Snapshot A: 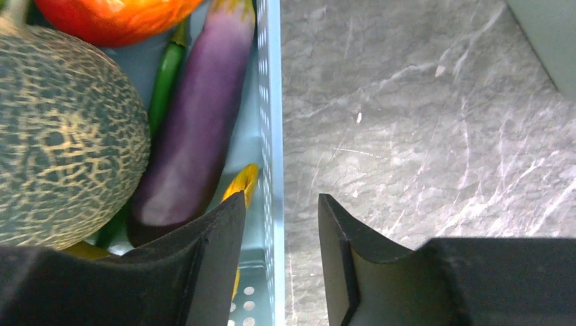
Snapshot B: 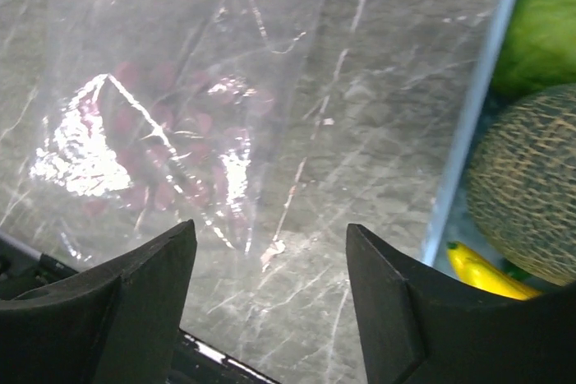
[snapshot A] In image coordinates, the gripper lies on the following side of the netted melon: right.
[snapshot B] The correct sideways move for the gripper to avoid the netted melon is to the left.
